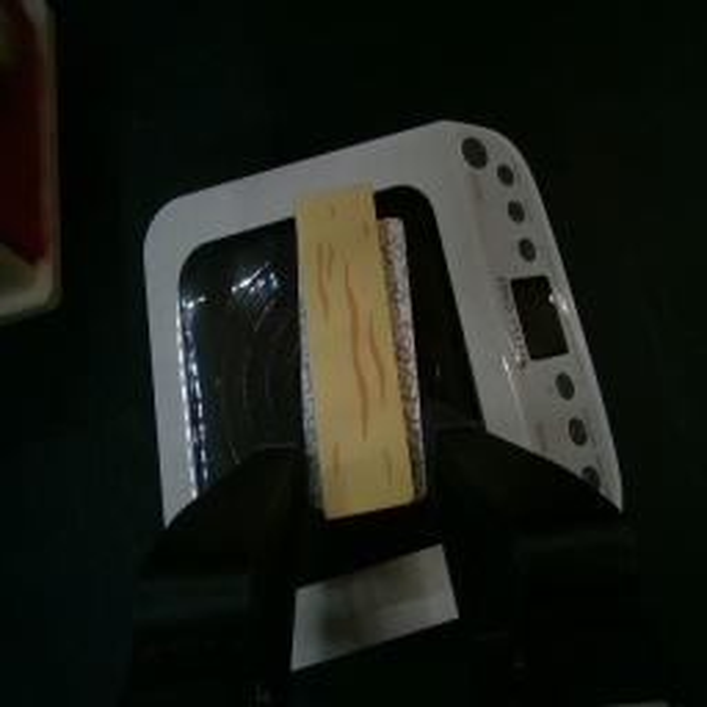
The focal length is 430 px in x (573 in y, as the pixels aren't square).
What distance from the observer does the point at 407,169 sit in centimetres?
18.2

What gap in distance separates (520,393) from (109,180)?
0.629 feet

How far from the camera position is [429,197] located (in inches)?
7.06

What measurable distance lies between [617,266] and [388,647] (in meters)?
0.149

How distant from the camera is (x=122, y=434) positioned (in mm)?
173

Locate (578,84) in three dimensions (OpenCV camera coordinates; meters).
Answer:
(0.104, -0.095, 0.199)

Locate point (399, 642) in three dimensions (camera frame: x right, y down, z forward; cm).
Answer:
(1.6, 7.7, 15.5)

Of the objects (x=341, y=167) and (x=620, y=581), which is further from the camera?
(x=341, y=167)

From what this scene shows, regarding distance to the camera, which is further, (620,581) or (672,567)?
(672,567)

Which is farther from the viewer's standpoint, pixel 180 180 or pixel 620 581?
pixel 180 180

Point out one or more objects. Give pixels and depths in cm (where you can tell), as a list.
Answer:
- white scale-like tray (517,258): 17.7 cm
- egg sushi (354,346)

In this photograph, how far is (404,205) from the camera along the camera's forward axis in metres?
0.181

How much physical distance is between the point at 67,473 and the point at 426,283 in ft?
0.508

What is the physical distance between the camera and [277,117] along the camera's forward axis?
0.653 ft

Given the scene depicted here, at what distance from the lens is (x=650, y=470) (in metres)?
0.166

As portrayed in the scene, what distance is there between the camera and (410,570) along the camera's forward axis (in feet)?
0.507

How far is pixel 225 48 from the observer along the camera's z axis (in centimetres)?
20.8

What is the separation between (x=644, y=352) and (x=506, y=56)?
0.388 ft
